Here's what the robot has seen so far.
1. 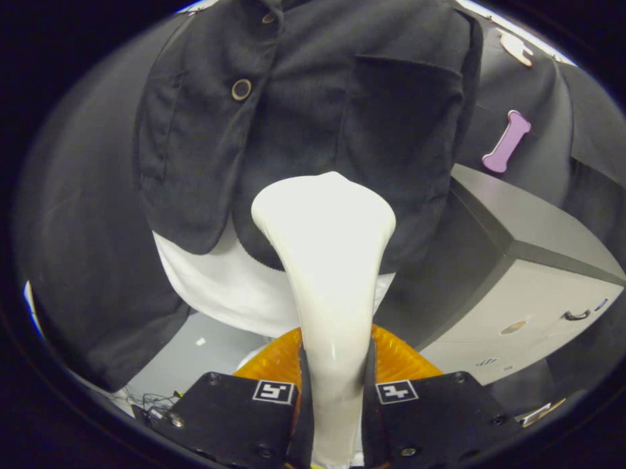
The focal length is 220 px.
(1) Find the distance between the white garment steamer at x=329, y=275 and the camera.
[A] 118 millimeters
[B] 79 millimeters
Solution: [A] 118 millimeters
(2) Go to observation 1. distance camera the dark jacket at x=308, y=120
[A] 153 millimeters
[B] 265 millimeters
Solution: [A] 153 millimeters
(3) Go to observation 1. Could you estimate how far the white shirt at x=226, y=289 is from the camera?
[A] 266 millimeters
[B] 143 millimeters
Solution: [A] 266 millimeters
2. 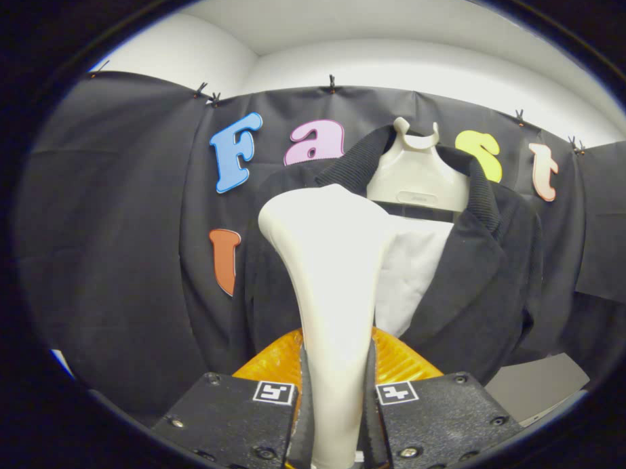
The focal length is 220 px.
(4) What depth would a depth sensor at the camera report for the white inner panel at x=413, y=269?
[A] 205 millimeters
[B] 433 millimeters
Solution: [A] 205 millimeters
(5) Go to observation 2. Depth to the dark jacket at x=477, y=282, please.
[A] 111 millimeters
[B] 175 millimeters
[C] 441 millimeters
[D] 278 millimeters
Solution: [B] 175 millimeters
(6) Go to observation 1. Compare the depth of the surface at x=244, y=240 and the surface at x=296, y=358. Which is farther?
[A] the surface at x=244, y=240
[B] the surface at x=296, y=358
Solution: [A] the surface at x=244, y=240
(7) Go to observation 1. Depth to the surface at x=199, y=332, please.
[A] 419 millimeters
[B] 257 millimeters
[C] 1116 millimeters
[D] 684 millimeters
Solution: [C] 1116 millimeters
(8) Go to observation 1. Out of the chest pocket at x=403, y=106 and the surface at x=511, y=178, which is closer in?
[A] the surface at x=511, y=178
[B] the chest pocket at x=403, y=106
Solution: [B] the chest pocket at x=403, y=106
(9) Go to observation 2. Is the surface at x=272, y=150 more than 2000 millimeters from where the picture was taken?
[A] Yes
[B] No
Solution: [B] No
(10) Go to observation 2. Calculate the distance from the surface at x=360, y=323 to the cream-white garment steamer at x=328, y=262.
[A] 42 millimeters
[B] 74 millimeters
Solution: [A] 42 millimeters
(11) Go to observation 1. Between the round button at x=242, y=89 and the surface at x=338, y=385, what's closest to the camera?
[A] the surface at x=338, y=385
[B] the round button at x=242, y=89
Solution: [A] the surface at x=338, y=385
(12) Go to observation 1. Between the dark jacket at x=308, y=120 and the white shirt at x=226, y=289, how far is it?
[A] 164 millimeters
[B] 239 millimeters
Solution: [B] 239 millimeters
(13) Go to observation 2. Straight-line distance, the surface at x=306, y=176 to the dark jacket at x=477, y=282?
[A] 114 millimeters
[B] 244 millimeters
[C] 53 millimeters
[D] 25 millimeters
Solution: [B] 244 millimeters
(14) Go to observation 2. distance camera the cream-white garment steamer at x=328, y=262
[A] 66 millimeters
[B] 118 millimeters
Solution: [B] 118 millimeters
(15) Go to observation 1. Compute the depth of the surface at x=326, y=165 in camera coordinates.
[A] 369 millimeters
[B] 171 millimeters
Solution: [B] 171 millimeters
